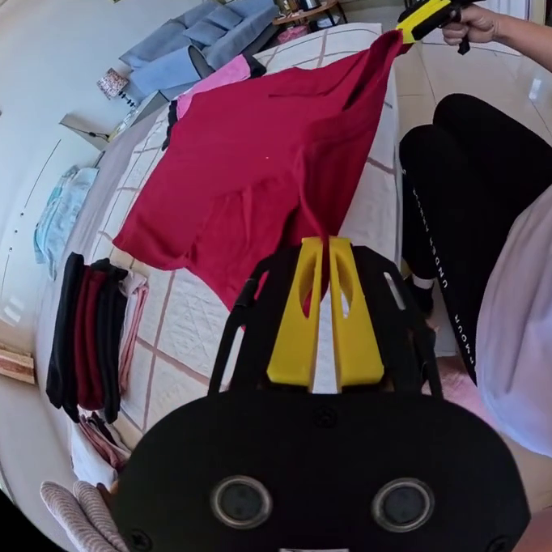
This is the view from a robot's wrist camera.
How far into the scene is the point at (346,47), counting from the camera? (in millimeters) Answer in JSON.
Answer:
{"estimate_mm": 388}
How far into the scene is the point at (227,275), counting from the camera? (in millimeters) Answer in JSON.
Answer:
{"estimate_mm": 339}
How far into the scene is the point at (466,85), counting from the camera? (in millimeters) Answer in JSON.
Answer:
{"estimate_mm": 741}
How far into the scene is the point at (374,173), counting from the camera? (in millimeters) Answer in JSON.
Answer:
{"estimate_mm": 313}
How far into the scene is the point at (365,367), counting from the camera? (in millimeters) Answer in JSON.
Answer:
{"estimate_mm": 64}
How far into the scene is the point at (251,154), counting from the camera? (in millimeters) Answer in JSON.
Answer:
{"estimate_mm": 395}
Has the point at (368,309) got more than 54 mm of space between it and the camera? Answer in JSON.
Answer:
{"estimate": true}
